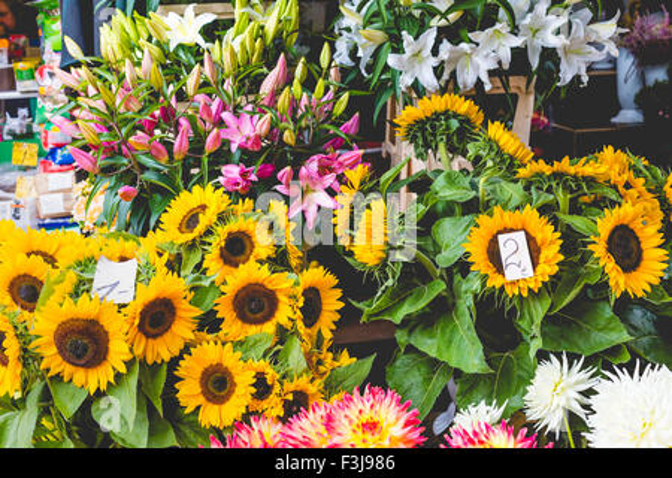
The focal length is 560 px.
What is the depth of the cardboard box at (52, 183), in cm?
210.7
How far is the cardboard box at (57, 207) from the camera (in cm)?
210.9
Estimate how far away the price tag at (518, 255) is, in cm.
71.0
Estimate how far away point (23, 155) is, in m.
2.51
